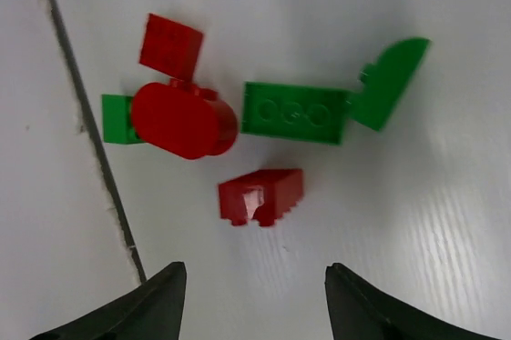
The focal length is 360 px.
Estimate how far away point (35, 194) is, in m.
0.310
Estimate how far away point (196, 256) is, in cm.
27.7
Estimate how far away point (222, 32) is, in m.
0.229
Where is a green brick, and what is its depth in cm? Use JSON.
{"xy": [118, 129], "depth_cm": 23.7}
